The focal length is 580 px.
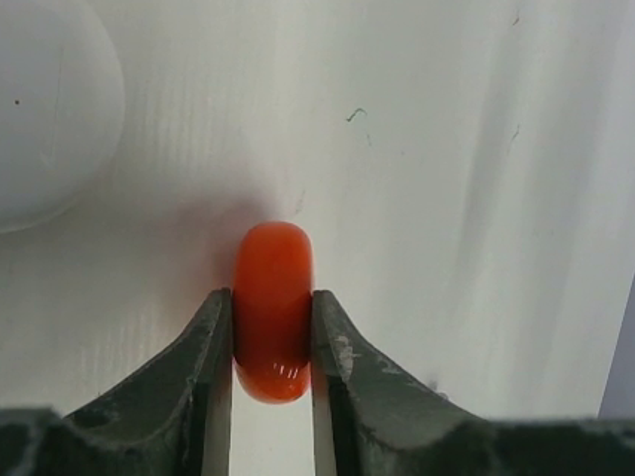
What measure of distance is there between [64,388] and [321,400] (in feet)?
0.224

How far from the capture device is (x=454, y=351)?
30.6cm

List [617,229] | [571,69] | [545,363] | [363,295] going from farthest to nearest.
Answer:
[617,229] > [545,363] > [571,69] > [363,295]

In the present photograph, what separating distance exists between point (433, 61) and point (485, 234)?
0.355ft

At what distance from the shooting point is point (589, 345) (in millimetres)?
529

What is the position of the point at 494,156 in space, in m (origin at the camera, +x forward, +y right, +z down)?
(0.288, 0.086, -0.040)

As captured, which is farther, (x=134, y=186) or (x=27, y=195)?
(x=134, y=186)

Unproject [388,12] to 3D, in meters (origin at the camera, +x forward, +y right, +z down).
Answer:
(0.199, 0.024, -0.077)

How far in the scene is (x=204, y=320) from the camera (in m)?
0.119

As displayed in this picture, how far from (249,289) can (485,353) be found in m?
0.237

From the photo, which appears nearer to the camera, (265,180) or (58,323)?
(58,323)

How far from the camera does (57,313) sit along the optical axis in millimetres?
131

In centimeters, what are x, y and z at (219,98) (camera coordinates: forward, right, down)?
(15.2, -2.6, -3.7)

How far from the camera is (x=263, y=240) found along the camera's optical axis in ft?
0.480

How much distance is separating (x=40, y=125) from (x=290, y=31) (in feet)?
0.288

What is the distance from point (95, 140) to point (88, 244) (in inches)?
1.33

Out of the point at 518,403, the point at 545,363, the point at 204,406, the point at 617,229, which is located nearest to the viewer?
the point at 204,406

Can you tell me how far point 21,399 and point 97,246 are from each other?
0.128 feet

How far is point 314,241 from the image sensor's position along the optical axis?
0.197 m

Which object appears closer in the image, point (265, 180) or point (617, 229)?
point (265, 180)

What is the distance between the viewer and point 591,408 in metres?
0.598

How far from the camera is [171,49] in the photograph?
13.8cm

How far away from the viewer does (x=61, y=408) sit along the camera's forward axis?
138 mm
